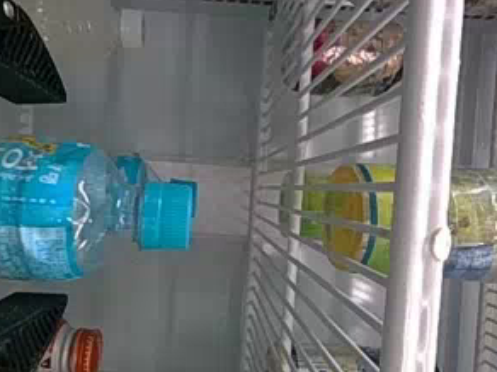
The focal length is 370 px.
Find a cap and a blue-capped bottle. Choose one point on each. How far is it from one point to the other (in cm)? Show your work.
Cap: at (165, 209), depth ≈ 16.3 cm
Blue-capped bottle: at (11, 206), depth ≈ 14.0 cm
Gap in the image plane ≈ 5.7 cm
Depth gap = 16.3 − 14.0 = 2.3 cm
Distance = √(gap in the image plane² + depth gap²) = √(5.7² + 2.3²) = 6.1 cm
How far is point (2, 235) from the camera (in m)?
0.14
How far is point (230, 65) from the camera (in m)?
0.45
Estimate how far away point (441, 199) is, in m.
0.11
